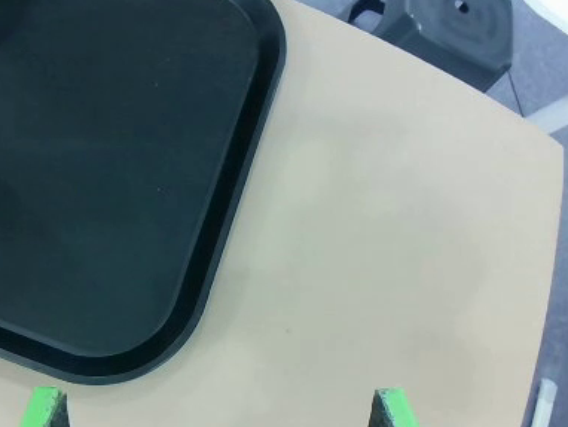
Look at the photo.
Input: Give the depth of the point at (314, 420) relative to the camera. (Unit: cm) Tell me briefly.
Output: Seen from the camera, the point at (314, 420) lies at a depth of 30.1 cm.
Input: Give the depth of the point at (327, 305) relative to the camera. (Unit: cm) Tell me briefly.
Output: Seen from the camera, the point at (327, 305) lies at a depth of 31.7 cm.
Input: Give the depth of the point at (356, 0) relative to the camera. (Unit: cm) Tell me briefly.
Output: Seen from the camera, the point at (356, 0) lies at a depth of 127.8 cm.
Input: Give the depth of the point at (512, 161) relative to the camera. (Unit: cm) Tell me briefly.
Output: Seen from the camera, the point at (512, 161) lies at a depth of 38.3 cm.
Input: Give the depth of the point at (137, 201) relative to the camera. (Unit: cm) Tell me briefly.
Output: Seen from the camera, the point at (137, 201) lies at a depth of 29.0 cm.
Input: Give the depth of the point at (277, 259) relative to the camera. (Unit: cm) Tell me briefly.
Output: Seen from the camera, the point at (277, 259) lies at a depth of 31.2 cm.
